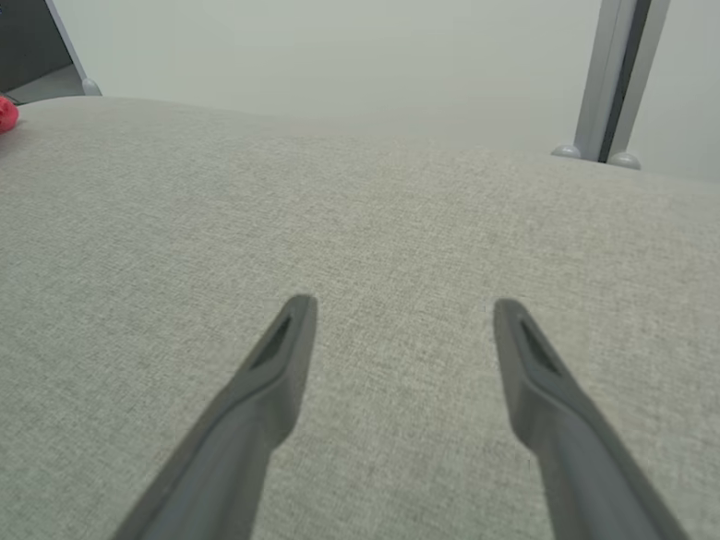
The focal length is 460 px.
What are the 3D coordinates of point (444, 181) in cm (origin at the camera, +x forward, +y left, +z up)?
(28.0, -5.3, 5.6)

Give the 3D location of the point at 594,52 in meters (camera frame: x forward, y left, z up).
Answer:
(0.494, -0.266, 0.250)

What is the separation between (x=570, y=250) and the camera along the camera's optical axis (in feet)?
0.691

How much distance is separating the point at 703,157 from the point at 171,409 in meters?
0.602

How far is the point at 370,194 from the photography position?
0.270m

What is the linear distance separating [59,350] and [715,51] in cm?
60.7

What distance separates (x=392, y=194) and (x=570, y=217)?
0.331 feet

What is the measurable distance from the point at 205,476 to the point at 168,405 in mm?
114

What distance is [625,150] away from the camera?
540mm

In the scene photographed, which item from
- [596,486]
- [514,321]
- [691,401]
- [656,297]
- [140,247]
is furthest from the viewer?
[140,247]

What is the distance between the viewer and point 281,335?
95 mm

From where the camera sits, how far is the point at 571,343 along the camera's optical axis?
0.165 metres

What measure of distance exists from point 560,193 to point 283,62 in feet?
1.966

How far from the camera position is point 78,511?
14.5 centimetres

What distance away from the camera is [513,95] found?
57.0 cm

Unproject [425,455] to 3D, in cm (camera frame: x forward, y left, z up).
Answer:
(13.9, -2.0, -5.8)

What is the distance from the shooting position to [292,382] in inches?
3.46

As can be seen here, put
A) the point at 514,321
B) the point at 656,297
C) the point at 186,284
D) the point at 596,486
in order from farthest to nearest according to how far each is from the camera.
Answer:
the point at 186,284
the point at 656,297
the point at 514,321
the point at 596,486

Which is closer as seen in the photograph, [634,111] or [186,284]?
[186,284]

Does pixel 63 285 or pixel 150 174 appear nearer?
pixel 63 285

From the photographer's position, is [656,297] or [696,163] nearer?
[656,297]

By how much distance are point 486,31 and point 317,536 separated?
1.904 ft

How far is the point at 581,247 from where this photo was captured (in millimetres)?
212
